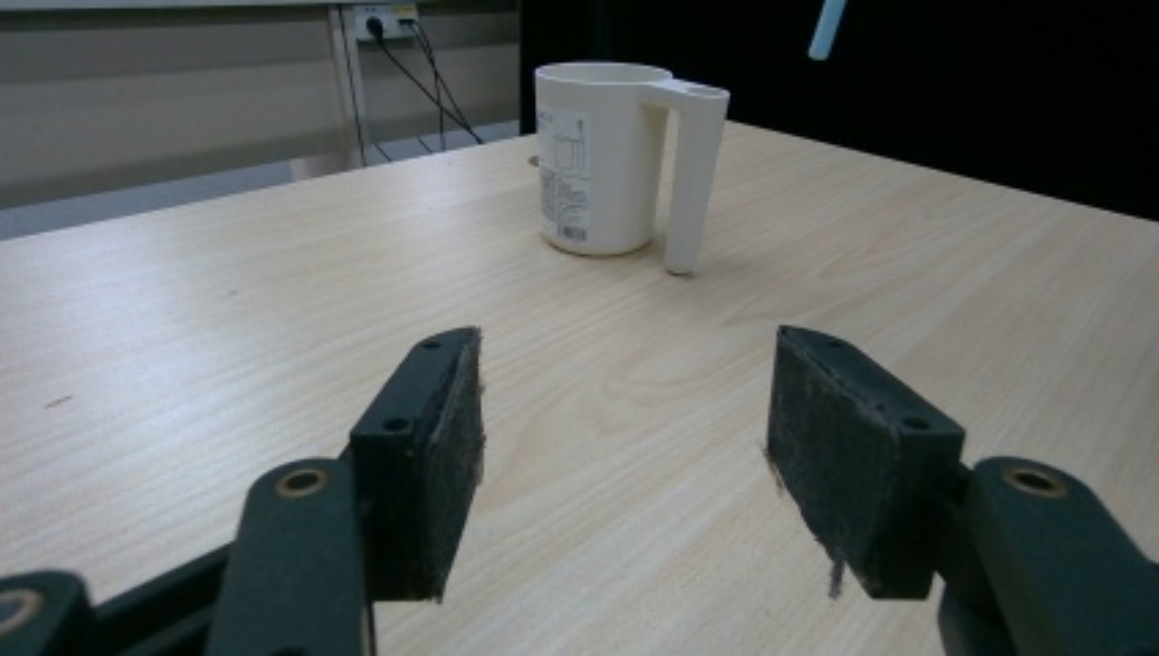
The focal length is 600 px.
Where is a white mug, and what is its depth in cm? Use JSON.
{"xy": [605, 102], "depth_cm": 29.7}
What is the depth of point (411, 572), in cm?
7.4
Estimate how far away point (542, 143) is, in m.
0.328
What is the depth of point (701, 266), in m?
0.344
